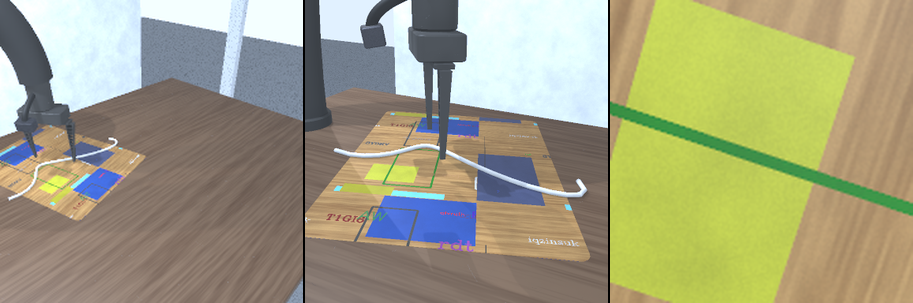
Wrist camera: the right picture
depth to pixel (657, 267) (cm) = 17
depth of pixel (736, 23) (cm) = 16
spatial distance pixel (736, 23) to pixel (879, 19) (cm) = 3
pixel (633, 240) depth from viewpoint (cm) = 17
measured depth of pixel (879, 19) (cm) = 16
